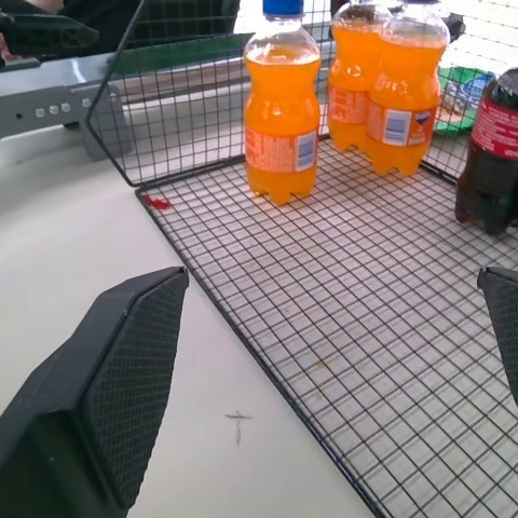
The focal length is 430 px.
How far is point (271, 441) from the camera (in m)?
0.212
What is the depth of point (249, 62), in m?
0.313
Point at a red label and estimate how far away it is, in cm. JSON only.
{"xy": [506, 134], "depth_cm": 28.7}
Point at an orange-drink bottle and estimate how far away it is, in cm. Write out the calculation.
Location: (414, 38)
Edge pixels: (375, 82), (439, 93)
Apparent size = √((439 - 375)² + (93 - 82)²) = 65 px
Real size ≈ 5.5 cm
Depth = focal length × real size / apparent size = 430 × 5.5 / 65 = 36.4 cm
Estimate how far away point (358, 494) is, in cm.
19.5
